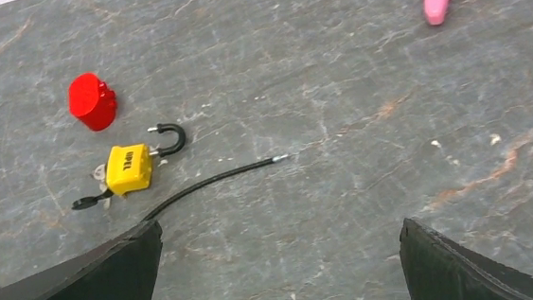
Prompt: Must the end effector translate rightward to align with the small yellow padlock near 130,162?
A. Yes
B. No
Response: B. No

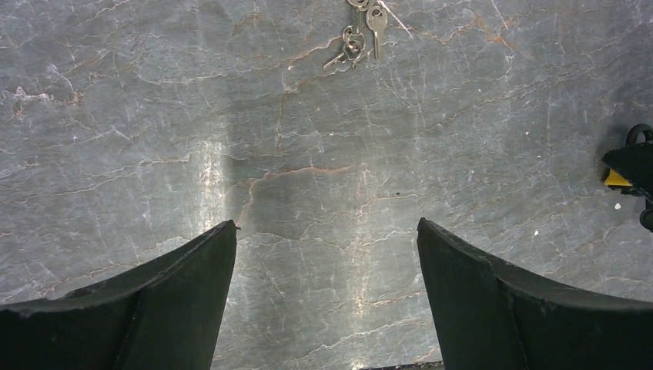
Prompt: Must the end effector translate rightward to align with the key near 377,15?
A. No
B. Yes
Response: B. Yes

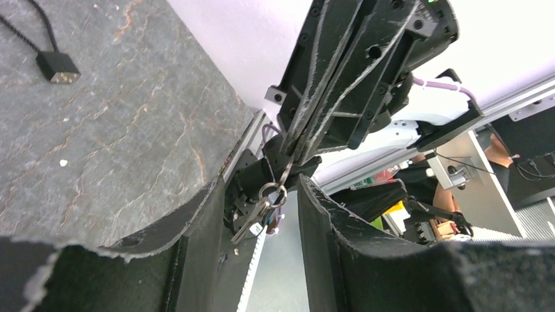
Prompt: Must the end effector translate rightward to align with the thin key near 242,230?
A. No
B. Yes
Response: A. No

